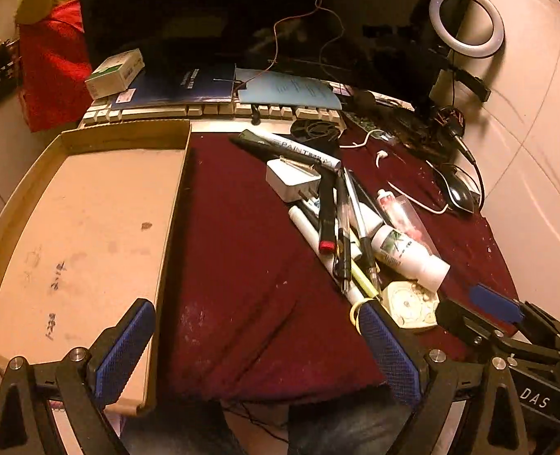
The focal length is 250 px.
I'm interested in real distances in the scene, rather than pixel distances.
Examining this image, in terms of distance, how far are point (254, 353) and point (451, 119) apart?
47.4 centimetres

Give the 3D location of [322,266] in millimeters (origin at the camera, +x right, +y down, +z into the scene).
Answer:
(38, 35, 222)

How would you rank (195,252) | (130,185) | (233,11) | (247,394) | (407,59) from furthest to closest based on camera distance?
(407,59) → (233,11) → (130,185) → (195,252) → (247,394)

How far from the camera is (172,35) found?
0.317m

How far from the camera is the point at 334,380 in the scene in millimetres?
158

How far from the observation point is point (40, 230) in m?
0.178

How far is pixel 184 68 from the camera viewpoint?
0.358 meters

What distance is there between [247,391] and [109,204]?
0.220 metres

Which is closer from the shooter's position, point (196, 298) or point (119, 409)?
point (119, 409)

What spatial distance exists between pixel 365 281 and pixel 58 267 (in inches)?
10.82

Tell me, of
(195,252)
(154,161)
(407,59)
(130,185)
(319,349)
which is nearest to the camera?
(319,349)

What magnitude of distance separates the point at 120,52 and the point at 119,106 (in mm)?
149

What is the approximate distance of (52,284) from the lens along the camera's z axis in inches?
5.89

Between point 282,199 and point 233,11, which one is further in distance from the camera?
point 233,11

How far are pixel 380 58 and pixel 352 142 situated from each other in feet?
0.663

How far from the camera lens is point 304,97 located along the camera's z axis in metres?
0.375

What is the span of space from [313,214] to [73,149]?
0.335 m

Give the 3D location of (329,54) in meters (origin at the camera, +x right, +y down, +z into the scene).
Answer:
(0.097, -0.311, 0.373)

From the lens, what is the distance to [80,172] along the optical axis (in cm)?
24.0

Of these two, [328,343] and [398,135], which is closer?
[328,343]

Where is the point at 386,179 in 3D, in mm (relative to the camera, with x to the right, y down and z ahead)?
(151, -66, 328)

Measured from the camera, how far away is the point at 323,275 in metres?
0.217

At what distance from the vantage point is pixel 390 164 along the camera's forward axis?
35.7 cm
